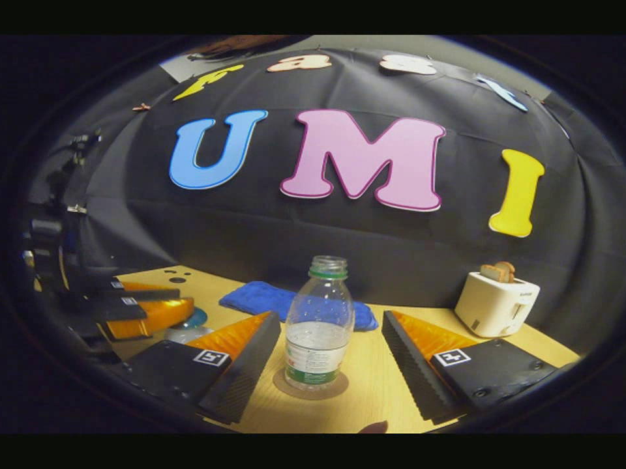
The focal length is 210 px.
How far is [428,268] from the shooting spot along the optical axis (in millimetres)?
548

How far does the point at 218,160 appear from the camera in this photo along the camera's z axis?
61.7cm

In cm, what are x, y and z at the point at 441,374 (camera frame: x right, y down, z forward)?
(5.0, 6.1, 5.4)

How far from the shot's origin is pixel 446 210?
1.692ft

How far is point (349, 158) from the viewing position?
54.6 cm

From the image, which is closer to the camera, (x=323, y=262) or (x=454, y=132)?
(x=323, y=262)

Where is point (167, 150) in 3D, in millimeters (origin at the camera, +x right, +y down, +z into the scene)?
(-530, -362, 594)

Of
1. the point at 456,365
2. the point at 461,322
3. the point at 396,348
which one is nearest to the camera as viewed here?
the point at 456,365

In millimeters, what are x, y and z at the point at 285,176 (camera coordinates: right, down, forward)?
(-78, -188, 583)

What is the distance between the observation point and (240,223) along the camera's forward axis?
24.58 inches

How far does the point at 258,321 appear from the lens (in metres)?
0.126

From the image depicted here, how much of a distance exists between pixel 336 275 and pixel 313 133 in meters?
0.502

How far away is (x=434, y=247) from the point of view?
0.536 m

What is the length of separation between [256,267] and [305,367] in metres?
0.470

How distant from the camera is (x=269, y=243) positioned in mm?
619

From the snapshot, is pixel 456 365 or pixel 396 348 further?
pixel 396 348

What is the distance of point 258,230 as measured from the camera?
618 mm

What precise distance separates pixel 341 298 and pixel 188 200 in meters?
0.661

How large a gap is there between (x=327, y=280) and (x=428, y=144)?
54.4 cm

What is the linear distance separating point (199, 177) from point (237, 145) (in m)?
0.174

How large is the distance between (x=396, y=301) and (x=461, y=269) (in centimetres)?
23.5

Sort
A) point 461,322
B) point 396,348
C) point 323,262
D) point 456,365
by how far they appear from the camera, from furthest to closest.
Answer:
point 461,322 → point 323,262 → point 396,348 → point 456,365

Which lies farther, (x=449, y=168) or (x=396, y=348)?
(x=449, y=168)
